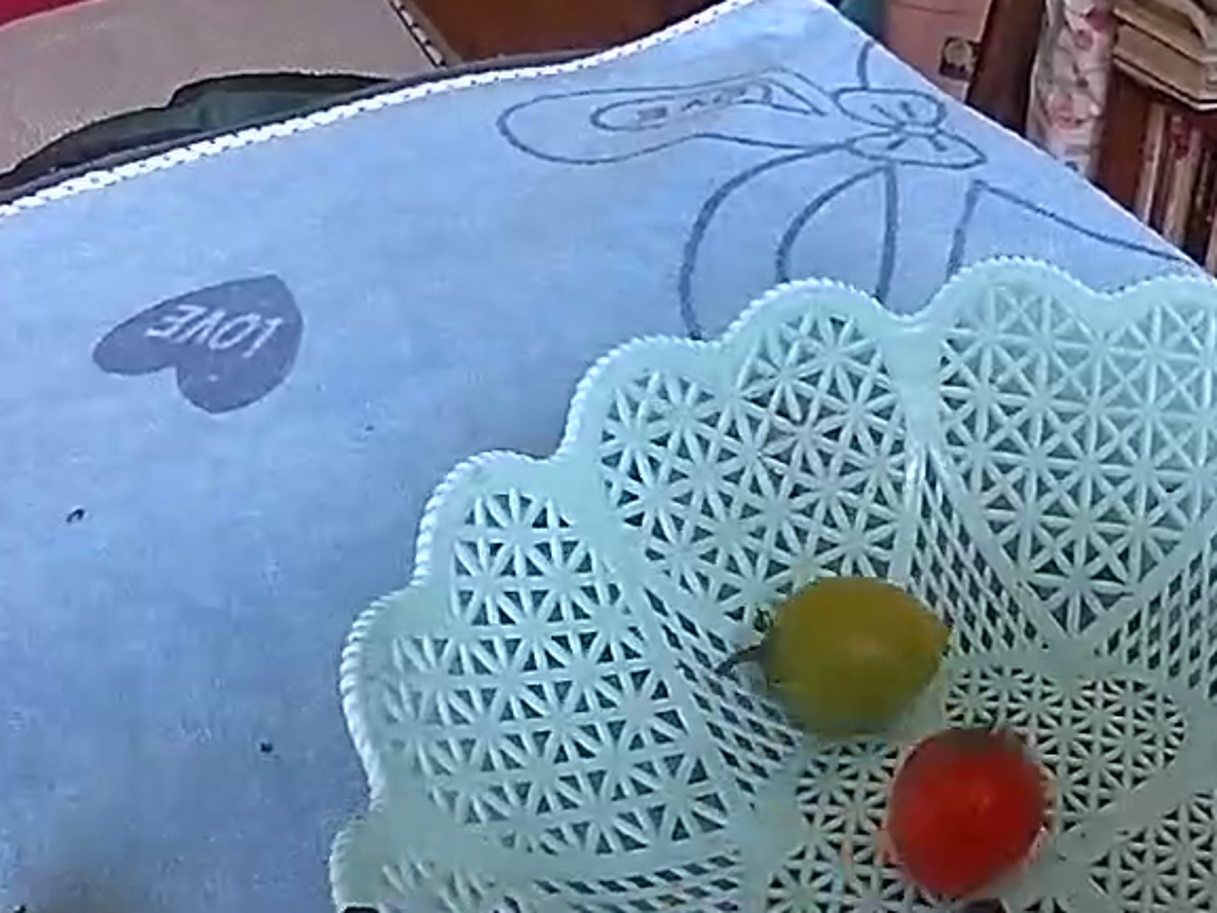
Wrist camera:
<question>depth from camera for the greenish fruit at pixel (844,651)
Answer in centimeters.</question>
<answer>Approximately 23.1 cm</answer>
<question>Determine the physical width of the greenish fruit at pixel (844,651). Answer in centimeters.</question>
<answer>Approximately 3.0 cm</answer>
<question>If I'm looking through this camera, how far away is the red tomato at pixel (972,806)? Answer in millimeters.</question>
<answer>Approximately 201 mm</answer>
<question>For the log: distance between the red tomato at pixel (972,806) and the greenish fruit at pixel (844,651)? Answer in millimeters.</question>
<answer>Approximately 41 mm</answer>
